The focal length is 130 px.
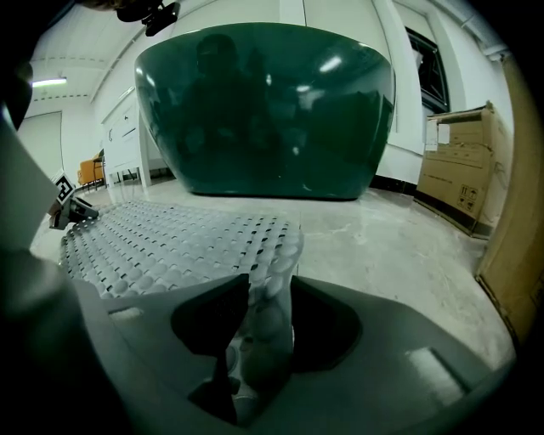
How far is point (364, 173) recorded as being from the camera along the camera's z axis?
36.1cm

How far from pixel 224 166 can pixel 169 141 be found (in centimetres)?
20.9

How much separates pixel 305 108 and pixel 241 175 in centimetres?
25.0

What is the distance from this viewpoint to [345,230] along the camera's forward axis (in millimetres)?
250

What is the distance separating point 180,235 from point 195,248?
55 millimetres

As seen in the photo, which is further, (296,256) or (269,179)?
(269,179)

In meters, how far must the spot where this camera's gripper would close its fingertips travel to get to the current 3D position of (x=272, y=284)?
0.026

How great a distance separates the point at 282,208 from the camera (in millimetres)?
349

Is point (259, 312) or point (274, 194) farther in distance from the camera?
point (274, 194)

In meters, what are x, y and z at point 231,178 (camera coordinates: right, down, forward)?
(-0.127, -0.112, 0.382)

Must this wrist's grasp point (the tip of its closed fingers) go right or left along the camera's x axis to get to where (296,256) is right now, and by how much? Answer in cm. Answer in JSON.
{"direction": "right", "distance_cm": 3.9}

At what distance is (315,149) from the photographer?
0.311 meters

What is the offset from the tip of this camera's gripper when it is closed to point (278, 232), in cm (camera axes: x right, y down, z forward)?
(1.7, -2.5, 9.2)

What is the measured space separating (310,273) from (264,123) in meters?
0.329

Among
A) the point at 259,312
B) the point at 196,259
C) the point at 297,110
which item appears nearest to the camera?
the point at 259,312

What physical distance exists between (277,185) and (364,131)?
0.980 ft

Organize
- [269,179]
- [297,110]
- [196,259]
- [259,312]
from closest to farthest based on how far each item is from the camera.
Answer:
[259,312]
[196,259]
[297,110]
[269,179]

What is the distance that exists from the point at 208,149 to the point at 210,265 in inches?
12.63

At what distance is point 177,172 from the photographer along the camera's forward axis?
0.388 m

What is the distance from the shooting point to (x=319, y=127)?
0.273 m

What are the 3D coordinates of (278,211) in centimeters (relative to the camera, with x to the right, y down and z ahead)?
(1.6, -0.9, 33.0)

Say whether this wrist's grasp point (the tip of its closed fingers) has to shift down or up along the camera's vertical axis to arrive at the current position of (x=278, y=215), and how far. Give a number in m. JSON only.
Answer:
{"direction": "up", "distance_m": 0.051}

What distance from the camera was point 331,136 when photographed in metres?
0.285

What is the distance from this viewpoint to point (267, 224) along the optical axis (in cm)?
25.1

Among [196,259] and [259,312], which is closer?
[259,312]

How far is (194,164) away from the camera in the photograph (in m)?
0.356

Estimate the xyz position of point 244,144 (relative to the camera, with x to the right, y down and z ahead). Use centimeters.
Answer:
(-7.4, -18.5, 31.1)
